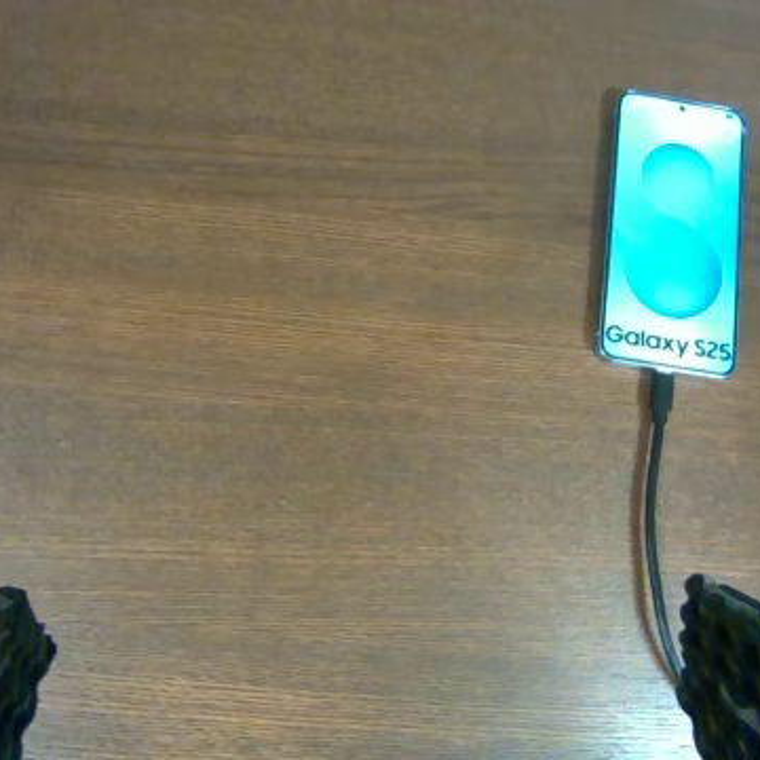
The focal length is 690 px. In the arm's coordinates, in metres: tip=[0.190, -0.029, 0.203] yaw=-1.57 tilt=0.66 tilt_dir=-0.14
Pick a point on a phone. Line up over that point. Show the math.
Phone: at (674, 231)
Where the gripper would land: (314, 548)
Offset right in the picture ≈ 0.177 m
Offset up in the picture ≈ 0.157 m
Picture right, in the arm's axes = (cos(yaw), sin(yaw)) = (cos(-1.57), sin(-1.57)) = (0.001, -1.000)
Picture up, in the arm's axes = (-sin(yaw), cos(yaw)) = (1.000, 0.001)
Move = offset right × picture right + offset up × picture up = 0.177 × (0.001, -1.000) + 0.157 × (1.000, 0.001) = (0.157, -0.177) m
Goal = tip + move = (0.190, -0.029) + (0.157, -0.177) = (0.347, -0.206) m
Length of the move = √(0.157² + (-0.177)²) = 0.237 m
Lined up already (within 0.02 m)? 0.237 ≥ 0.02, so no
